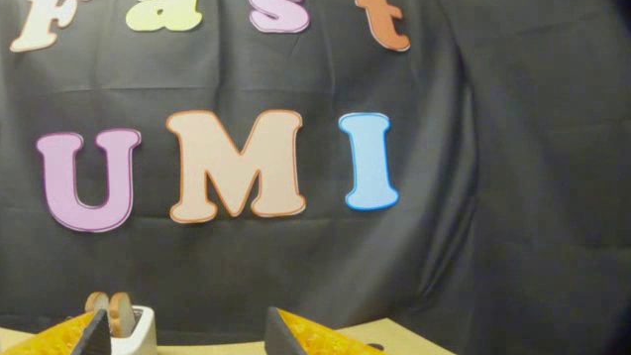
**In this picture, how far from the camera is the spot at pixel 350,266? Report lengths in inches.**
Estimated at 33.6 in.

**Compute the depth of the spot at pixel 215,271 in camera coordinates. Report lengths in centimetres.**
74.2 cm, roughly.

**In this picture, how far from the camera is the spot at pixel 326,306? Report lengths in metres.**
I'd estimate 0.817 m.

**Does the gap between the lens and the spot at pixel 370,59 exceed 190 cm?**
no

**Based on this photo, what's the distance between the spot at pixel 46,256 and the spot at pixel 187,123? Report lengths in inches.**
Straight line: 22.2 in.

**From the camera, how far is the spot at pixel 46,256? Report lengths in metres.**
About 0.599 m.

